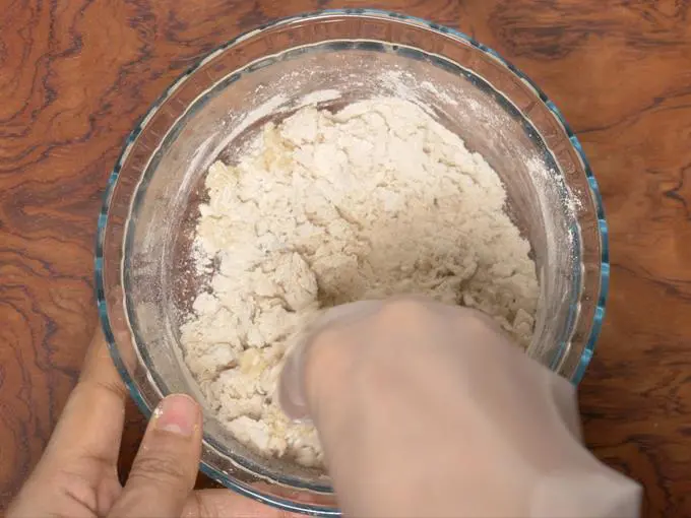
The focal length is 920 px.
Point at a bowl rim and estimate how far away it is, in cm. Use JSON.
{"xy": [229, 45], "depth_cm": 41.2}
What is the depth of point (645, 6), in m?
0.450
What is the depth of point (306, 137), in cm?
43.7
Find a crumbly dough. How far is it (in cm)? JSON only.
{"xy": [342, 248], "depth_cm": 41.9}
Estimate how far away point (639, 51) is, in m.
0.450
